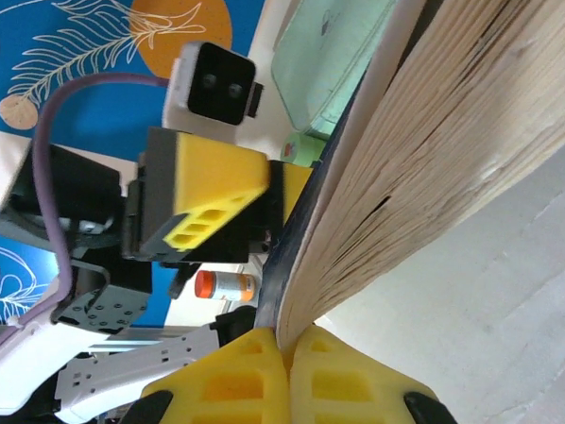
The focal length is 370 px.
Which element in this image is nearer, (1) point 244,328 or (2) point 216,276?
(1) point 244,328

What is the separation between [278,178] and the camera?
0.239 meters

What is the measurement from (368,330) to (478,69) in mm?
424

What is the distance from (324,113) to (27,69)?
0.430 meters

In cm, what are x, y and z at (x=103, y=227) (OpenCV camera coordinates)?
(-12.2, 1.0, 25.0)

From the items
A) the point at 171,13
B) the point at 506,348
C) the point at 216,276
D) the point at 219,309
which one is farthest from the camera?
the point at 219,309

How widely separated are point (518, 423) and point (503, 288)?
10.7cm

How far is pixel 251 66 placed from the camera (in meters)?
0.234

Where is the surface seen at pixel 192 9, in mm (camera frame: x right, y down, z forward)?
(-139, -313, 570)

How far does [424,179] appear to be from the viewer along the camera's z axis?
0.081 metres

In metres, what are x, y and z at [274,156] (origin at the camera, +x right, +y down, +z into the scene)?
(-0.016, -0.109, 0.728)

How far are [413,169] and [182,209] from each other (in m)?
0.094

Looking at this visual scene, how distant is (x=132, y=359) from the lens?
0.437 m

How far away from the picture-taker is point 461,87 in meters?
0.072

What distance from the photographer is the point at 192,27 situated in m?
0.580

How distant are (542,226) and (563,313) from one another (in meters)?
0.070

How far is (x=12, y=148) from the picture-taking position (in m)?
0.564

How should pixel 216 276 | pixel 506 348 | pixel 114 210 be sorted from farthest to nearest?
pixel 216 276
pixel 506 348
pixel 114 210

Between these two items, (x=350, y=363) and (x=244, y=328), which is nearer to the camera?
(x=350, y=363)

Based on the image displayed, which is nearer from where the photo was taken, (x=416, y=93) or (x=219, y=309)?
(x=416, y=93)

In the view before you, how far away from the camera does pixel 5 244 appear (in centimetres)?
63.2

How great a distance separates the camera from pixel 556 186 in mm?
300

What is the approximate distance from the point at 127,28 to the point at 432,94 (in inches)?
23.62
